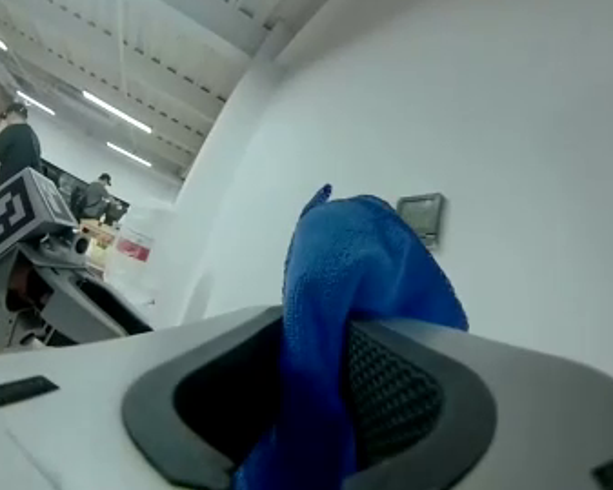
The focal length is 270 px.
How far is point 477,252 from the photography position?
12.37 inches

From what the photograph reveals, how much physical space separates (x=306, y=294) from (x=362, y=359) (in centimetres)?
3.0

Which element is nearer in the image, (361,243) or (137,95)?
(361,243)

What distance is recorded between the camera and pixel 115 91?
12.222 ft

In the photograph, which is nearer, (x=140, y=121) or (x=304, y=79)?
(x=304, y=79)

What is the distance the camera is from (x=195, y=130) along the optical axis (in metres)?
4.626

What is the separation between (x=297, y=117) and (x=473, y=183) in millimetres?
957

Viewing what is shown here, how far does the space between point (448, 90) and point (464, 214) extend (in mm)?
271

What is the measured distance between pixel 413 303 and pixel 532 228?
25.8cm

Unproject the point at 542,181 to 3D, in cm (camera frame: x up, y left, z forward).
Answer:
(6.0, -28.0, 25.5)

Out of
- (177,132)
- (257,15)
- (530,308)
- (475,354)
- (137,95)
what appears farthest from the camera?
(177,132)

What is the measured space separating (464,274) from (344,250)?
0.935ft

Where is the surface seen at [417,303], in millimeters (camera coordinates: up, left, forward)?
(-26, -46, 113)

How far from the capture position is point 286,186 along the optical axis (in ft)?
3.079

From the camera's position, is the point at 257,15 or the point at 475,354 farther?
the point at 257,15

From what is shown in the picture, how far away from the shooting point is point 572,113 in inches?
8.91

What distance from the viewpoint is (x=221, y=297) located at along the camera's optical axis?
1.102 m

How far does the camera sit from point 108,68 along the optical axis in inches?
119.60

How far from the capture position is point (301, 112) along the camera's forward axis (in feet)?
3.646

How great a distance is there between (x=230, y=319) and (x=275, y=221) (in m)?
0.824

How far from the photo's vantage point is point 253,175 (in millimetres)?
1341

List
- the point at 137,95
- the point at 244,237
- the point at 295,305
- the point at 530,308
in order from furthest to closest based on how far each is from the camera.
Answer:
the point at 137,95
the point at 244,237
the point at 530,308
the point at 295,305

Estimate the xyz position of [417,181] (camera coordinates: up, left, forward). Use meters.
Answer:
(0.104, -0.192, 0.441)
